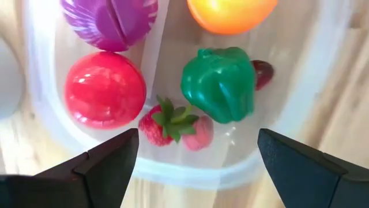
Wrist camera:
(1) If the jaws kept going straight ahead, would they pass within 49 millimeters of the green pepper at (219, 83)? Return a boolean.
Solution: true
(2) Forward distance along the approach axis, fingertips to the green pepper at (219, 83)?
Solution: 0.7 centimeters
